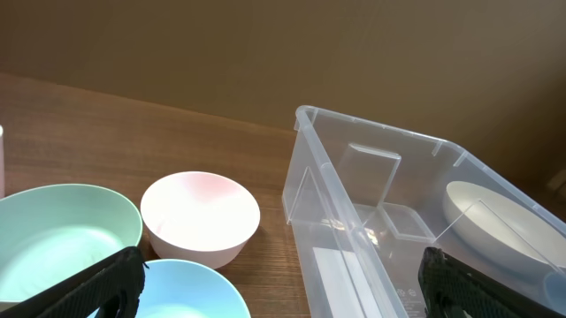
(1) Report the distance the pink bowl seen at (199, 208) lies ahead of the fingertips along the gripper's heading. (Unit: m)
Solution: ~0.212 meters.
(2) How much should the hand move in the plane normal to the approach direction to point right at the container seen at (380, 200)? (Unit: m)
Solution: 0.160 meters right and 0.197 meters down.
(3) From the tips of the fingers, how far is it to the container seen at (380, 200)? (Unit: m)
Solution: ~0.413 meters.
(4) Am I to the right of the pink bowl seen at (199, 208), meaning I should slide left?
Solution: Yes.
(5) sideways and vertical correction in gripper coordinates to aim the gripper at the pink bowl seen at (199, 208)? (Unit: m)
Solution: 0.101 meters left and 0.132 meters down.
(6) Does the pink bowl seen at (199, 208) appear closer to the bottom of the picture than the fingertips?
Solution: No.
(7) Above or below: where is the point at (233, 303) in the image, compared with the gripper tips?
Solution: Below.
